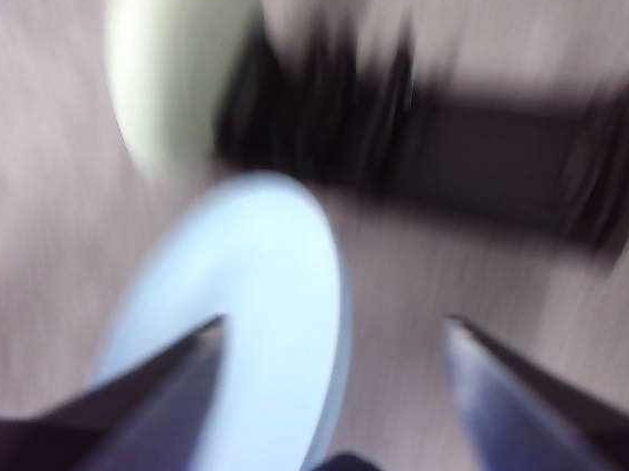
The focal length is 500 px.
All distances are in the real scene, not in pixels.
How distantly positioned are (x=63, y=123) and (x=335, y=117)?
1.204 feet

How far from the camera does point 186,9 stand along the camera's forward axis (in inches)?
13.24

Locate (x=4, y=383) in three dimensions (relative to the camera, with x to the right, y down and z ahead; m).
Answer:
(-0.309, 0.148, 0.516)

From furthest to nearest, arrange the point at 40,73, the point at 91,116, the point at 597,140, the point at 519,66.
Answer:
the point at 40,73 > the point at 91,116 > the point at 519,66 > the point at 597,140

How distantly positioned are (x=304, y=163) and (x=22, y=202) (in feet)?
1.22

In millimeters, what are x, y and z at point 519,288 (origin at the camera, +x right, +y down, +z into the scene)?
(149, 38, 358)

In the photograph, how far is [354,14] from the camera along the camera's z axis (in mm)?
491

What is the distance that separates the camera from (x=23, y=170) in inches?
23.97

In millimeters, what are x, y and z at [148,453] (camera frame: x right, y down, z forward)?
(-21, 28, 65)

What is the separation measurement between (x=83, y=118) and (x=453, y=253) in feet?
1.50

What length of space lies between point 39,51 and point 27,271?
30.4 centimetres

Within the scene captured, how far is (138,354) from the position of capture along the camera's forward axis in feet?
1.22

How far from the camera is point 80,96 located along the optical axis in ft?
2.00

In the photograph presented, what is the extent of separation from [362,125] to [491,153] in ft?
0.36

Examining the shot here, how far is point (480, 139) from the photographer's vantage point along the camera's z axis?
0.40 metres

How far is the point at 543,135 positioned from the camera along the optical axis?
14.86 inches

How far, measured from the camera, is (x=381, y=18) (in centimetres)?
47.7

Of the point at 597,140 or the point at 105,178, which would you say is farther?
the point at 105,178

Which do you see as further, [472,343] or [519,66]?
[519,66]

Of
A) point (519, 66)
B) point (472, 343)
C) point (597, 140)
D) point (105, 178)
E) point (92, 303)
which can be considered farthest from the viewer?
point (105, 178)

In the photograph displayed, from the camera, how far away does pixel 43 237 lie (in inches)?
22.10

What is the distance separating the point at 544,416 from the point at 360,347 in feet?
1.07

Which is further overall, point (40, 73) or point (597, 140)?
point (40, 73)
